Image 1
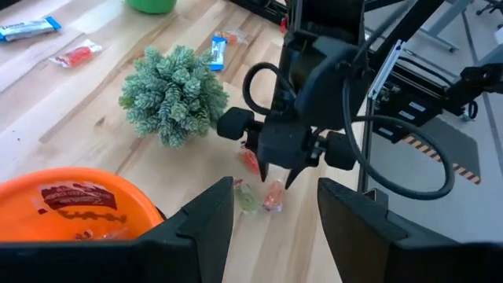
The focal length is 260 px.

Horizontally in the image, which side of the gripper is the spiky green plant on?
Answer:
left
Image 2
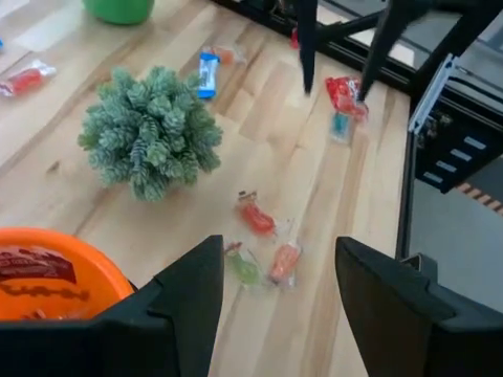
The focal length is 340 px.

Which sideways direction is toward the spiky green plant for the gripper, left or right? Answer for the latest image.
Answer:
left
